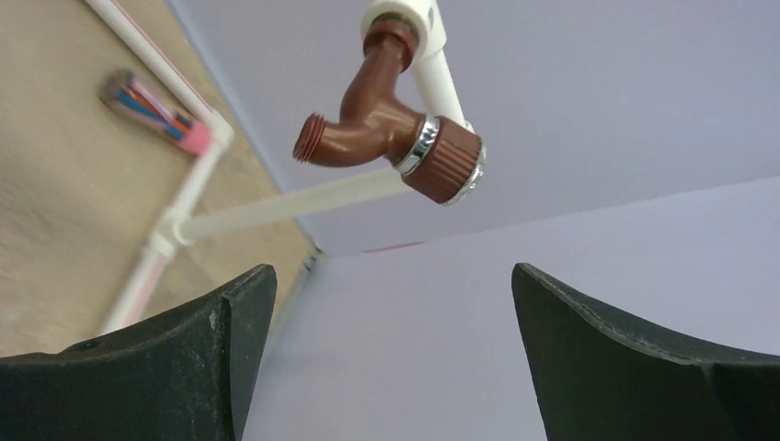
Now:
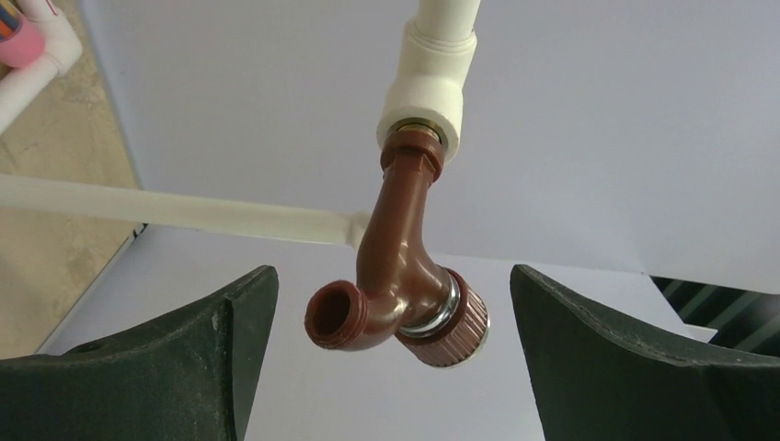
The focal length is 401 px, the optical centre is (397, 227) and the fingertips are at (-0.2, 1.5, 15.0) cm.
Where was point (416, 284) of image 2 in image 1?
[391, 123]
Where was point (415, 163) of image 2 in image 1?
[383, 43]
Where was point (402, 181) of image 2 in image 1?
[375, 57]
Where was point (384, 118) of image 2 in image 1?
[363, 18]
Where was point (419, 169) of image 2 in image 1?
[385, 46]
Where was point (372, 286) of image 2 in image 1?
[349, 123]
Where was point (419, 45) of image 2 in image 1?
out of view
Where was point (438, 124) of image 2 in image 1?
[407, 15]
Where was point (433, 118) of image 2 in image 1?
[401, 10]
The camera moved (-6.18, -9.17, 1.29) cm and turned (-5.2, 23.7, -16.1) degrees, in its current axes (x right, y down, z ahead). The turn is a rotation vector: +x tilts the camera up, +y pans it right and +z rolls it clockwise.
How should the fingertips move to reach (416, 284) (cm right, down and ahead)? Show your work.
Same point in image 1: (391, 123)
Lens distortion: small
Corrected for the turn = (391, 123) rotated by (5.2, -23.7, 16.1) degrees = (253, 50)
Disparity in y = 50 − 284 = -234 px
Pixels from centre = 50 − 227 = -177 px
Depth = (focal length × move down − pixels from centre × move ahead) ÷ disparity = (401 × (-9.17) − (-177) × 1.29) ÷ (-234) = (-3677.17 − (-228.33)) ÷ (-234) = -3448.84 ÷ (-234) = 14.7 cm
Right of the camera = (x − centre x) × depth ÷ focal length = (416 − 397) × 14.7 ÷ 401 = 0.7 cm
Down from the camera = (y − centre y) × depth ÷ focal length = (284 − 227) × 14.7 ÷ 401 = 2.1 cm
From the fingertips = (right, down, depth) − fingertips = (0.7, 2.1, 14.7) − (-0.2, 1.5, 15.0) = (0.9, 0.6, -0.3) cm
Between the fingers? yes
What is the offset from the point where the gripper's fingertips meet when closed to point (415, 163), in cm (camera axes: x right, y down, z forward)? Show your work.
Same point in image 1: (383, 43)
Lens distortion: small
Corrected for the turn = (383, 43) rotated by (5.2, -23.7, 16.1) degrees = (269, -41)
Disparity in y = -41 − 163 = -204 px
Pixels from centre = -41 − 227 = -268 px
Depth = (focal length × move down − pixels from centre × move ahead) ÷ disparity = (401 × (-9.17) − (-268) × 1.29) ÷ (-204) = (-3677.17 − (-345.72)) ÷ (-204) = -3331.45 ÷ (-204) = 16.3 cm
Right of the camera = (x − centre x) × depth ÷ focal length = (415 − 397) × 16.3 ÷ 401 = 0.7 cm
Down from the camera = (y − centre y) × depth ÷ focal length = (163 − 227) × 16.3 ÷ 401 = -2.6 cm
From the fingertips = (right, down, depth) − fingertips = (0.7, -2.6, 16.3) − (-0.2, 1.5, 15.0) = (0.9, -4.1, 1.3) cm
Between the fingers? no
